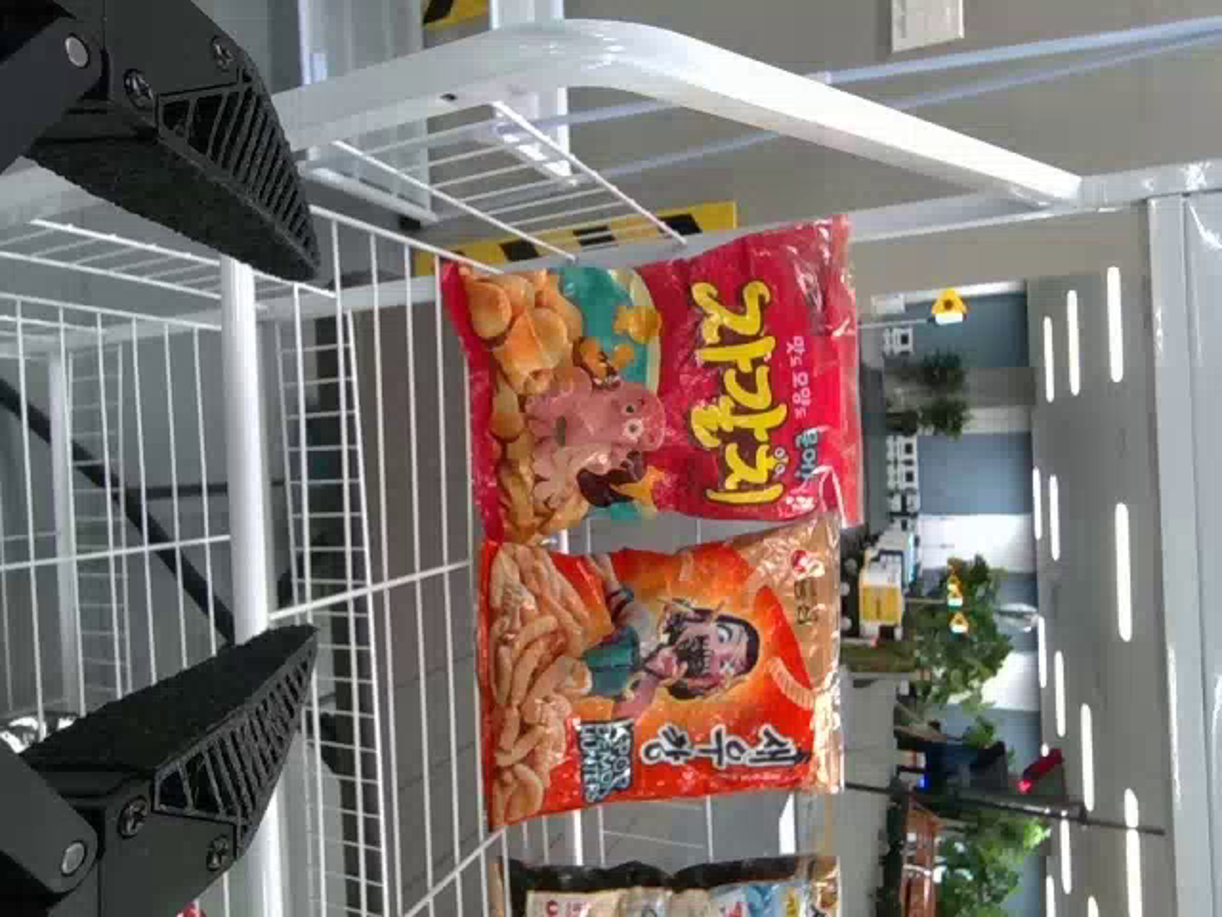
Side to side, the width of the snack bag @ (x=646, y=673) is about 201 millimeters.
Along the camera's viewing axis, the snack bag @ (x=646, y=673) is 402 millimeters out.
